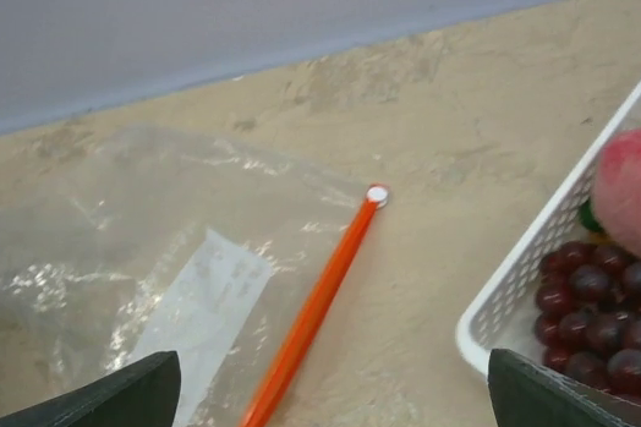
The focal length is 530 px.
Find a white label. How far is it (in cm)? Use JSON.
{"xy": [197, 318], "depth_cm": 32.9}
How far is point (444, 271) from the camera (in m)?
0.389
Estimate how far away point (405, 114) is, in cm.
47.7
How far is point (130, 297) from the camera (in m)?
0.427
